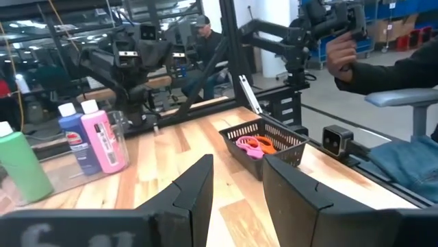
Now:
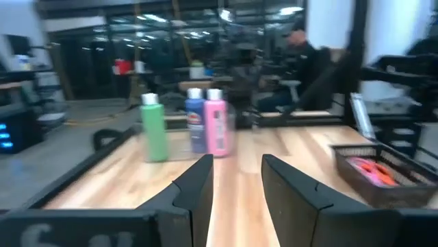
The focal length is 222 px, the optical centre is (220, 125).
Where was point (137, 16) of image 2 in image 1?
[2, 24]
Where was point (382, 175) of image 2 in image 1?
[265, 146]
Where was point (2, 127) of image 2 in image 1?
out of view
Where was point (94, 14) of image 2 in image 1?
out of view
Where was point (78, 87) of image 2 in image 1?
out of view
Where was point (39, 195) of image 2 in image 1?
out of view
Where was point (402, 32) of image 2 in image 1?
[283, 14]
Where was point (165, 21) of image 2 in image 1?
[46, 27]
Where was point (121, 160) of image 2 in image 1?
out of view
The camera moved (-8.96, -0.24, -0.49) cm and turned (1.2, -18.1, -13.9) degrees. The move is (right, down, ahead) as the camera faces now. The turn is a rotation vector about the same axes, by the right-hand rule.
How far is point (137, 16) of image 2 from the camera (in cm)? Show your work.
In image 1: (2, 24)
Lens distortion: small
Without the rotation = (2, 24) rotated by (-1.2, 18.1, 13.9) degrees = (133, 16)
Shift in x = 133 - 137 = -4 px, too small to triangulate
Depth by eye ≈ 450.7 cm
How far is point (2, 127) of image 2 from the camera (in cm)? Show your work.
In image 1: out of view, so can't triangulate
Depth by eye ≈ 277.2 cm
